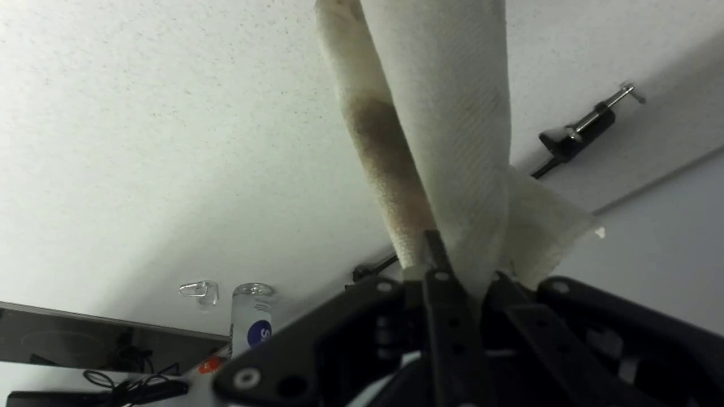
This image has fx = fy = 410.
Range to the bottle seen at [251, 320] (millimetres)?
733 mm, roughly.
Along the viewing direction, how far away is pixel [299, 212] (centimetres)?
Looks like 63 cm.
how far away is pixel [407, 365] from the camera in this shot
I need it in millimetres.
The camera is 95 mm from pixel [407, 365].
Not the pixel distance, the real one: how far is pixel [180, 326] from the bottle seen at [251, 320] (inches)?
About 11 in.
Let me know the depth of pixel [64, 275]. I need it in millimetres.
It's roughly 676 mm from the lens.
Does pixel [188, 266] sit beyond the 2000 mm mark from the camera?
No.
